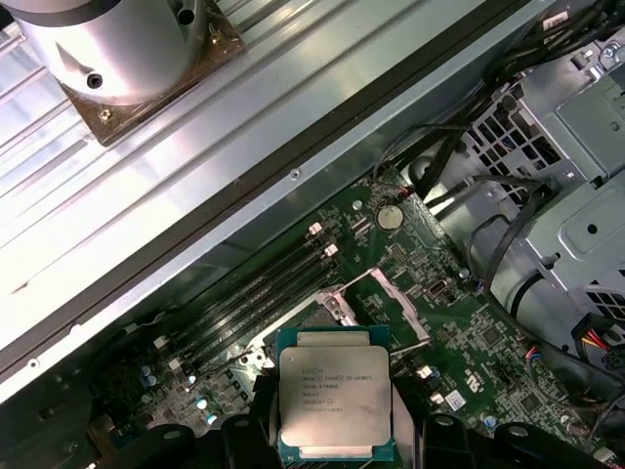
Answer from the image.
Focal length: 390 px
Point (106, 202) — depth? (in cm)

33.1

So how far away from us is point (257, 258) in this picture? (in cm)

31.0

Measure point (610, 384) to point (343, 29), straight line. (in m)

0.359

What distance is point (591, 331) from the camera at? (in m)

0.265

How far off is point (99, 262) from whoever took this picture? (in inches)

12.9

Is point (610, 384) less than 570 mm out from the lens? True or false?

true

